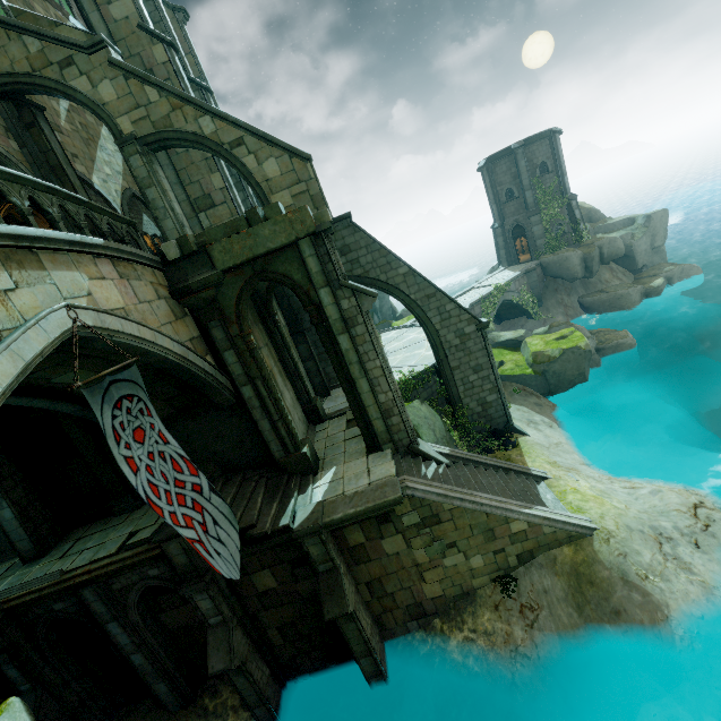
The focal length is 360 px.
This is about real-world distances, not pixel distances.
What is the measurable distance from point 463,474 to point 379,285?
770 cm

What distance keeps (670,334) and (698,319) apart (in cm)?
475

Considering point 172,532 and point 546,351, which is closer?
point 172,532

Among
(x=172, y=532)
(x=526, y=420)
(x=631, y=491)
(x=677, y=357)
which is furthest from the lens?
(x=677, y=357)

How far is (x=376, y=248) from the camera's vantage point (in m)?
14.1

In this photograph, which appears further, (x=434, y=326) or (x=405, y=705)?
(x=434, y=326)

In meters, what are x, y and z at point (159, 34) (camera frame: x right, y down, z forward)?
(-8.57, -13.87, 15.41)

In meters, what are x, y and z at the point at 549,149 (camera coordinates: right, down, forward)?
(15.94, -17.76, 30.60)

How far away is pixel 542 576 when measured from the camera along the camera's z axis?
10.4m

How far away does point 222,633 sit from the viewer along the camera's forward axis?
384 inches

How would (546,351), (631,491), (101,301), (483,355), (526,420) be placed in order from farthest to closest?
(546,351) > (526,420) > (483,355) > (631,491) > (101,301)

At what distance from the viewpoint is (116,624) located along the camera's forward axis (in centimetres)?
1003

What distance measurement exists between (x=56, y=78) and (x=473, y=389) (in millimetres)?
18988

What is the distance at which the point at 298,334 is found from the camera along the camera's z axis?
1876cm

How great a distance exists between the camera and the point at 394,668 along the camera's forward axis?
1073 centimetres

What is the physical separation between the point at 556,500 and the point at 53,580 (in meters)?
15.0

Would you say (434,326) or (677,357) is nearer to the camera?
(434,326)

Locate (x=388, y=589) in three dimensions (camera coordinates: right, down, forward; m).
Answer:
(0.84, 6.79, 10.76)

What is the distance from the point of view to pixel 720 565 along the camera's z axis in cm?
980

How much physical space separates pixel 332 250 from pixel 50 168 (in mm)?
11528

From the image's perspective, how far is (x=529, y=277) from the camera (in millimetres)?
30377

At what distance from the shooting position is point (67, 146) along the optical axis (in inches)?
609

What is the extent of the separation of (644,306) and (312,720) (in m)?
33.2
